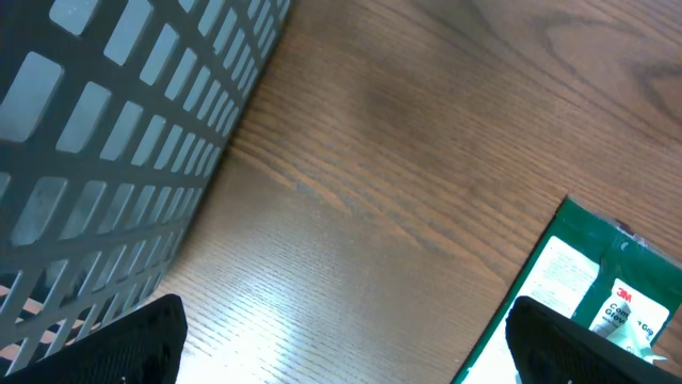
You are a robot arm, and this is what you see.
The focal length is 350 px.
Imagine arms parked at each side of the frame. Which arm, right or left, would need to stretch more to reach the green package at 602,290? Left.
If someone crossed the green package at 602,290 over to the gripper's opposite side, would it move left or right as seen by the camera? Left.
